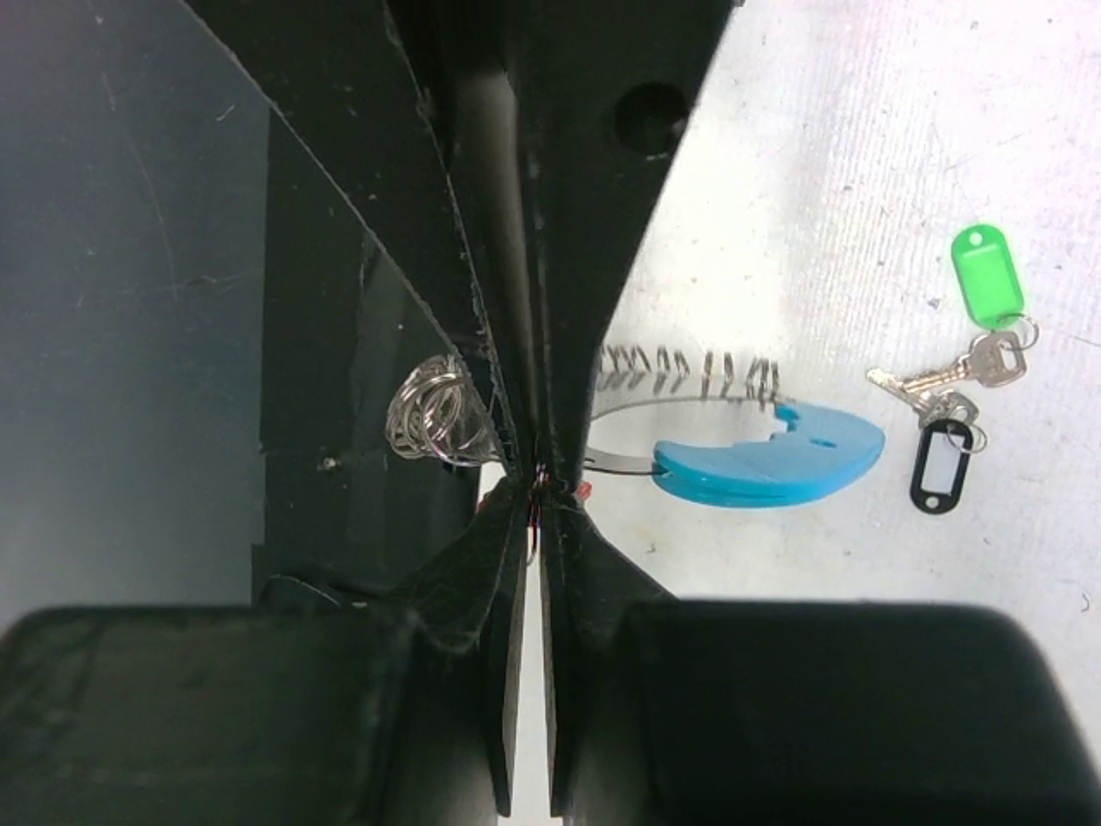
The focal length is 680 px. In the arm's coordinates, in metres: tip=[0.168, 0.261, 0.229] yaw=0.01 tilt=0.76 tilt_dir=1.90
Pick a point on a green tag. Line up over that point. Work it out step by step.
Green tag: pixel (984, 267)
Where the gripper would land: (660, 381)
Gap right in the picture: about 0.150 m
Gap up in the picture: about 0.060 m
Picture right, in the arm's axes = (cos(yaw), sin(yaw)) = (cos(0.01), sin(0.01)) = (1.000, 0.010)
Picture up, in the arm's axes = (-sin(yaw), cos(yaw)) = (-0.010, 1.000)
Move = gap right * picture right + gap up * picture up = 0.150 * (1.000, 0.010) + 0.060 * (-0.010, 1.000) = (0.149, 0.061) m
New position = tip + move = (0.168, 0.261) + (0.149, 0.061) = (0.317, 0.322) m
Length of the move = sqrt(0.149^2 + 0.061^2) = 0.161 m
Lined up before the move (within 0.02 m)? 0.161 >= 0.02, so no
